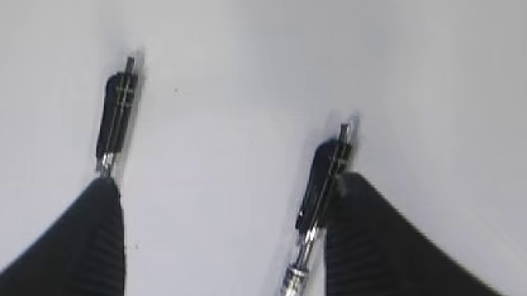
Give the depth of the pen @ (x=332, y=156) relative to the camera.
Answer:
29.3 cm
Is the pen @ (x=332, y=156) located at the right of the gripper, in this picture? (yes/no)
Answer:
Yes
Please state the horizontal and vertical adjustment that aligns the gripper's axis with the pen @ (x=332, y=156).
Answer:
Right: 5.5 cm and down: 8.8 cm
